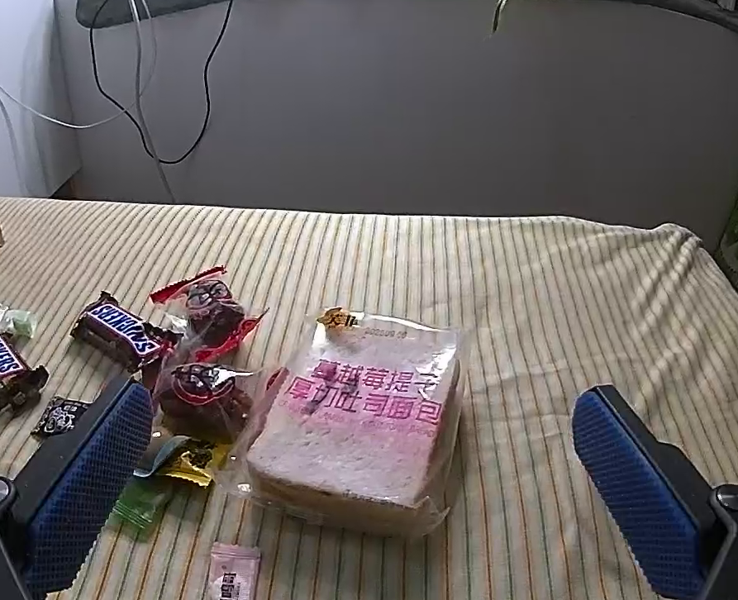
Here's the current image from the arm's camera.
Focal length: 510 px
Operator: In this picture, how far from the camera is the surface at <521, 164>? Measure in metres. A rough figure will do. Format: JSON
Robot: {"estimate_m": 0.73}
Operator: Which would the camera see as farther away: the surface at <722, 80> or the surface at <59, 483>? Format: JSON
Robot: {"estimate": "surface at <722, 80>"}
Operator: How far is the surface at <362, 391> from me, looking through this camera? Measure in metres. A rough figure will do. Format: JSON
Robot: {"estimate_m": 0.24}
